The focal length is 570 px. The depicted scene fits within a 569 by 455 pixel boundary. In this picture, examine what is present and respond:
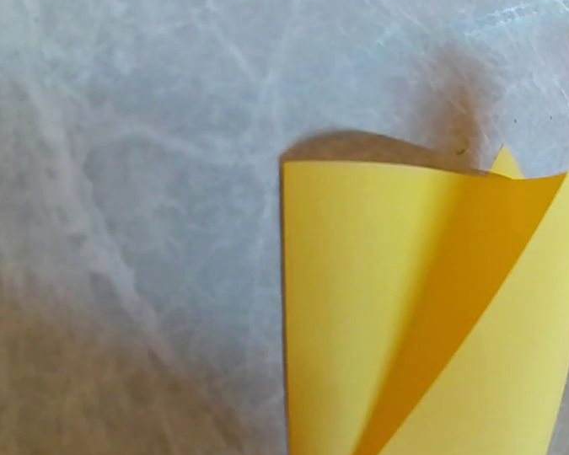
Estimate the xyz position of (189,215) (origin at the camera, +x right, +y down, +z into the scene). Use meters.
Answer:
(-0.014, -0.002, 0.081)

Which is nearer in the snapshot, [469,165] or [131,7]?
[131,7]

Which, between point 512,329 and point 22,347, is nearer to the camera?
point 22,347

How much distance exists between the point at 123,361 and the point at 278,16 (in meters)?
0.061

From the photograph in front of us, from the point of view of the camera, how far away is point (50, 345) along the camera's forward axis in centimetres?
6.7

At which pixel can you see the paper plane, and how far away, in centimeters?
(346, 288), 9.2 centimeters

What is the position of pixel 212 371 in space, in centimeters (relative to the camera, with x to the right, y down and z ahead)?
(-1.1, 2.1, 8.2)

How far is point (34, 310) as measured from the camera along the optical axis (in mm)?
66

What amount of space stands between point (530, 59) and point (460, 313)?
9.6 cm

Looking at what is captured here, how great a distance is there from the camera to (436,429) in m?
0.088

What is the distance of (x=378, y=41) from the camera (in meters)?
0.108

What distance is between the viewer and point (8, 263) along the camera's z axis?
6.5 centimetres

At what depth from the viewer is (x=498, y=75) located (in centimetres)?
13.6

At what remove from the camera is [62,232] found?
6.9cm

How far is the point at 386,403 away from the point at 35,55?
0.251ft

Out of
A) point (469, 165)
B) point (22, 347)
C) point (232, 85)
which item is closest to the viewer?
point (22, 347)

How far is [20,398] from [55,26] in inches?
1.95

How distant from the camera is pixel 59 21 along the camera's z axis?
6.9 cm
